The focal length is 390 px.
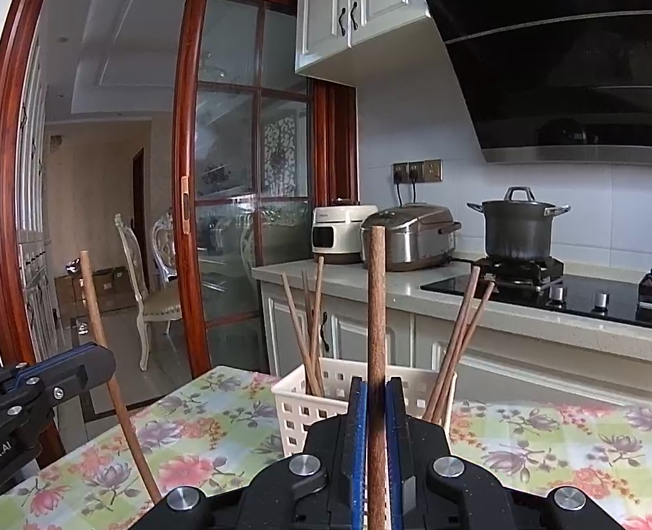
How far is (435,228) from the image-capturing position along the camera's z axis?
4.150 feet

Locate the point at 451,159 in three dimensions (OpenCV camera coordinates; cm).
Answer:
(48.2, -42.3, 143.5)

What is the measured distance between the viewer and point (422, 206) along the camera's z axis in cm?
130.6

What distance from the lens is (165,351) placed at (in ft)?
9.843

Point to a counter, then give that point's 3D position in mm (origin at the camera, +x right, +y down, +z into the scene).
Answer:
[560,320], at (445, 100, 636)

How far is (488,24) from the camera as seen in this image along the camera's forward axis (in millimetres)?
897

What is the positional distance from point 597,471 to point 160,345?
3326 mm

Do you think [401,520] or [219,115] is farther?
[219,115]

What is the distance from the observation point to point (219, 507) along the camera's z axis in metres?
0.071

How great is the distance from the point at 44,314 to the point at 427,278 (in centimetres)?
277.2

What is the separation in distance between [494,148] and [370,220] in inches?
19.44

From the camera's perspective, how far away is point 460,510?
0.204ft

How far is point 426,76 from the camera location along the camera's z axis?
4.797ft

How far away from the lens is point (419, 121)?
1528mm

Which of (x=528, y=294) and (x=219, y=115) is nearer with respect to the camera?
(x=528, y=294)

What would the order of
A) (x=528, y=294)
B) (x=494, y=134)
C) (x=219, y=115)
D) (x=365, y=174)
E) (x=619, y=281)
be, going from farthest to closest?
(x=365, y=174)
(x=219, y=115)
(x=494, y=134)
(x=619, y=281)
(x=528, y=294)

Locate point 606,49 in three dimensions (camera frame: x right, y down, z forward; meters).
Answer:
(0.702, -0.593, 0.700)

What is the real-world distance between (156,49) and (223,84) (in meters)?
2.601
